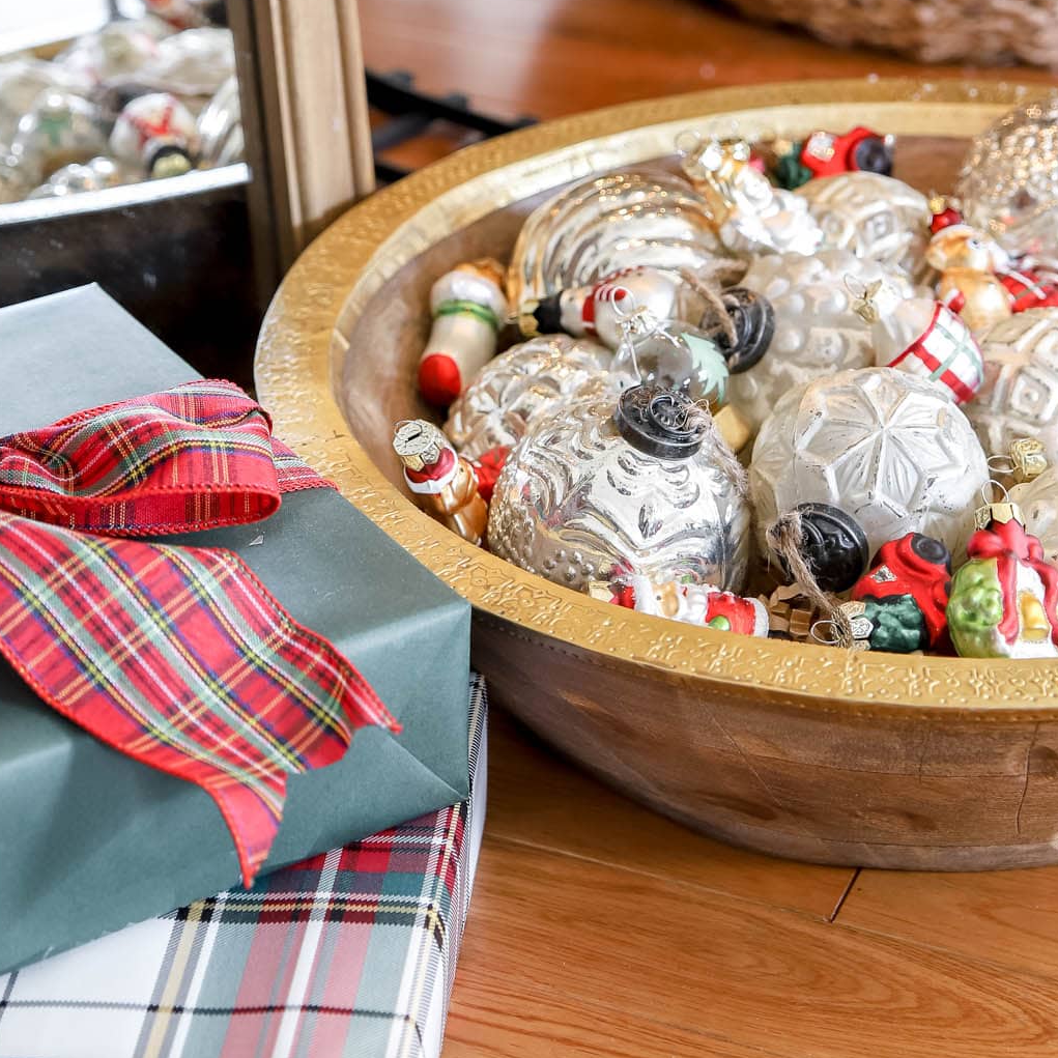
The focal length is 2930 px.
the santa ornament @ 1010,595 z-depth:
90.1 cm
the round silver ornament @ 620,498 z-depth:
93.9 cm
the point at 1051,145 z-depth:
110.0 cm
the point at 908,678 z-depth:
86.3 cm
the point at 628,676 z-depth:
88.2 cm
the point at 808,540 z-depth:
94.2 cm
